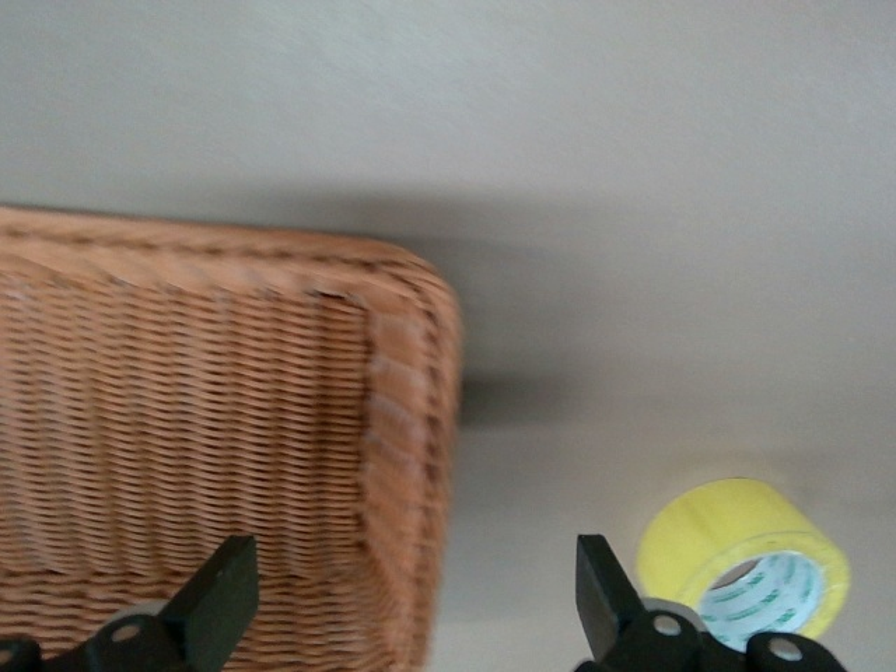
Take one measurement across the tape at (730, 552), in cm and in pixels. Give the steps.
Real size ~ 12.3 cm
Edges: (662, 510), (832, 620)
Apparent size = sqrt((832 - 662)**2 + (620 - 510)**2) = 202 px
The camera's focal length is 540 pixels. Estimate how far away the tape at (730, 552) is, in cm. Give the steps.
Distance = focal length * real size / apparent size = 540 * 12.3 / 202 = 32.9 cm
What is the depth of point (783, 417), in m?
0.327
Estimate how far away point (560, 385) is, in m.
0.299
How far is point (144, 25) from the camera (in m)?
0.217
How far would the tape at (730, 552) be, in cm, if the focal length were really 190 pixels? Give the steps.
Distance = focal length * real size / apparent size = 190 * 12.3 / 202 = 11.6 cm
